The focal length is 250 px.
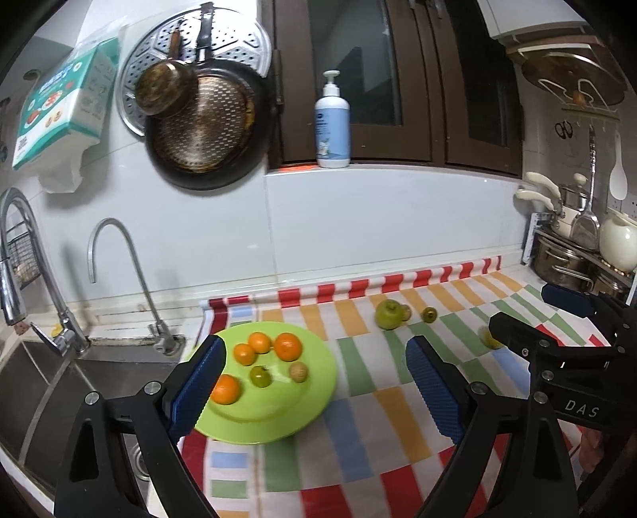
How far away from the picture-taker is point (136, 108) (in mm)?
266

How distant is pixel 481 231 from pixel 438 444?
0.510 meters

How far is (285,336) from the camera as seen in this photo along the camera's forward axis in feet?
1.079

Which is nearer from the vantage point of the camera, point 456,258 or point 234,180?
point 234,180

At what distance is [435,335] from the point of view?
0.361 metres

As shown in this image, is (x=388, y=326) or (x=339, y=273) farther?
(x=339, y=273)

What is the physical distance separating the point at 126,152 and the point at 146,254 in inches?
8.01

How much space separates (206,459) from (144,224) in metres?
0.397

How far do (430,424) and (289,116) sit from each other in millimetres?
538

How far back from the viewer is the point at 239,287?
454 mm

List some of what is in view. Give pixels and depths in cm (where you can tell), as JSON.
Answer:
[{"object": "lime-green plate", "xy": [279, 414], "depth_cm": 24.6}, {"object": "steel sink", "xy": [48, 379]}, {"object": "green apple", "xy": [389, 315], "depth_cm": 36.7}, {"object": "half-hidden yellow lemon", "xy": [490, 339]}, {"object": "soap bottle", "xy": [333, 124], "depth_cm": 36.4}, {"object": "small green fruit", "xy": [429, 315], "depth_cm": 38.5}]

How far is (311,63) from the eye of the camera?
0.354 m

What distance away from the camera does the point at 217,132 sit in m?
0.296

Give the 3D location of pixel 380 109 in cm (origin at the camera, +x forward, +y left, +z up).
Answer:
(42.5, -13.8, 34.2)

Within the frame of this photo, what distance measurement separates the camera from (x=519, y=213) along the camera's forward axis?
0.507 m

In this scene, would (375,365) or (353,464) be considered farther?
(375,365)

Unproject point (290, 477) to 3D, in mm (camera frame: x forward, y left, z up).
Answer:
(178, 26, -206)

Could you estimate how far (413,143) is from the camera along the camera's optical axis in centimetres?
45.8
